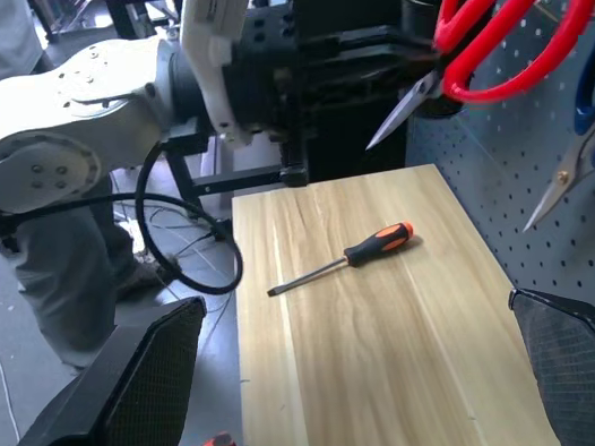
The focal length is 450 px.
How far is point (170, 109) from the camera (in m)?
0.231
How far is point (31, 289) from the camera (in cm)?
88.6
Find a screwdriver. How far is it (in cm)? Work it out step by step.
Position in the image: (390, 237)
Endpoints: (274, 296), (411, 227)
Span in pixels = √((411 − 274)² + (296 − 227)²) = 153 px
Physical span ≈ 17.5 cm
Distance from the camera = focal length × physical span / span in pixels = 450 × 17.5 / 153 = 51.5 cm
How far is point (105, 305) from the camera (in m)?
1.003
